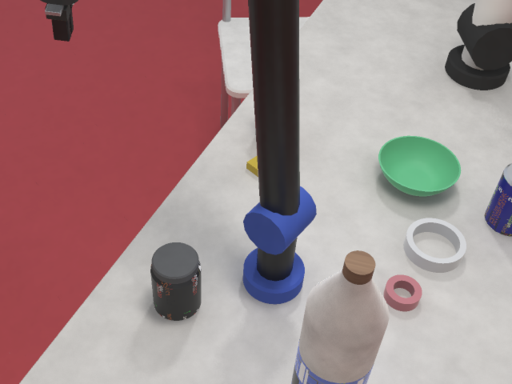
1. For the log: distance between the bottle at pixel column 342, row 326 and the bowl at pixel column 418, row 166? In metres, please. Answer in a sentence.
The 3D distance between the bottle at pixel column 342, row 326 and the bowl at pixel column 418, row 166 comes to 0.611 m.
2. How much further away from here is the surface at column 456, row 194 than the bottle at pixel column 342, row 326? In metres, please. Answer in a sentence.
Depth-wise, the surface at column 456, row 194 exceeds the bottle at pixel column 342, row 326 by 0.503 m.
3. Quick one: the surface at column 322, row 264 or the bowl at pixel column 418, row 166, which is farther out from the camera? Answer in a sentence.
Of the bowl at pixel column 418, row 166 and the surface at column 322, row 264, the more distant from the viewpoint is the bowl at pixel column 418, row 166.
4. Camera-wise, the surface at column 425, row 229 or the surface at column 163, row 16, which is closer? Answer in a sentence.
Measured from the camera, the closer of the surface at column 425, row 229 and the surface at column 163, row 16 is the surface at column 425, row 229.
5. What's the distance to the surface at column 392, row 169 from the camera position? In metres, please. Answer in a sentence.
The surface at column 392, row 169 sits 1.174 m from the camera.
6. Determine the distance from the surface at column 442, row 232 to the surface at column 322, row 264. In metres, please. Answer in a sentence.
distance from the surface at column 442, row 232 to the surface at column 322, row 264 is roughly 0.217 m
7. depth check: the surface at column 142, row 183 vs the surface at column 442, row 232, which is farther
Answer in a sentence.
As for the surface at column 142, row 183 and the surface at column 442, row 232, the farther away is the surface at column 142, row 183.
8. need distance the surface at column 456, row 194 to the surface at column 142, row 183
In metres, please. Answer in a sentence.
The straight-line distance between the surface at column 456, row 194 and the surface at column 142, row 183 is 1.330 m.
